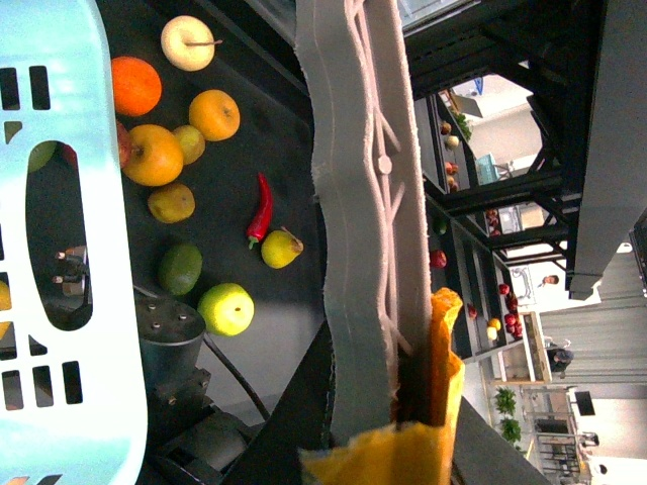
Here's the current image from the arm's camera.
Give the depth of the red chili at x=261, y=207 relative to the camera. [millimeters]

759

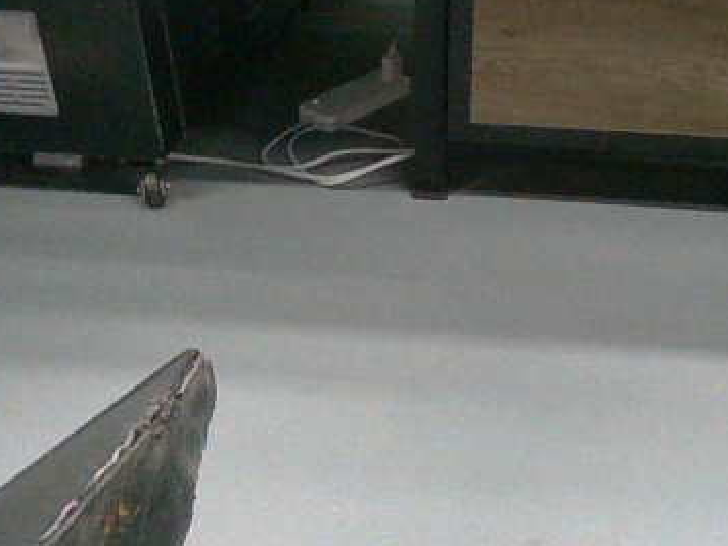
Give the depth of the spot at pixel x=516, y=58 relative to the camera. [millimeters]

958

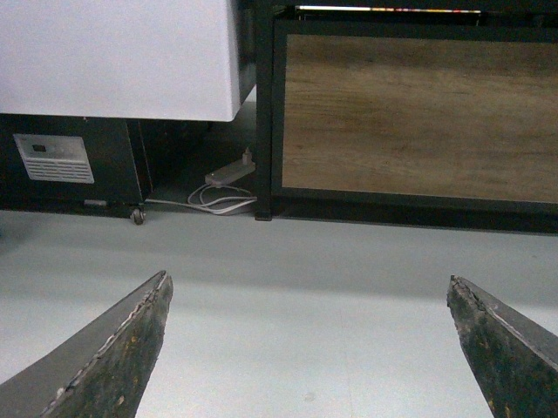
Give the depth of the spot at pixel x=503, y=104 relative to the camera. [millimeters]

855

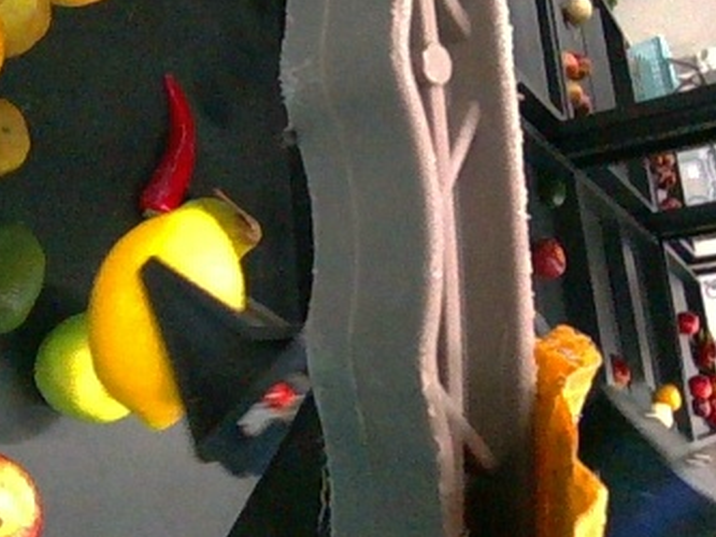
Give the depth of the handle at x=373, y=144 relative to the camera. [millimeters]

68

